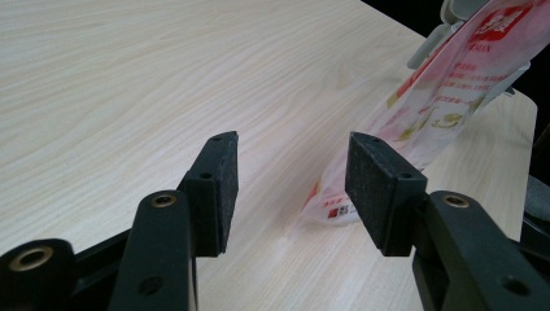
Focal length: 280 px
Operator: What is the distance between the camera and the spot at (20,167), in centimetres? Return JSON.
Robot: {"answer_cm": 19.8}
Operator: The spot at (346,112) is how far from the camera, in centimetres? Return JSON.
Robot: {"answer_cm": 33.0}
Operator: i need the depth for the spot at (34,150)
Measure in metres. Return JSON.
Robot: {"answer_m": 0.208}
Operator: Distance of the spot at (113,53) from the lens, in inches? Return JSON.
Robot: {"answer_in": 11.5}
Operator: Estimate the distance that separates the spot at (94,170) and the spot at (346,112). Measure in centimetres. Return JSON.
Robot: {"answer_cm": 25.8}
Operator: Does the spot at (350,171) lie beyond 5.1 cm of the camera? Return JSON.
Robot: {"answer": true}
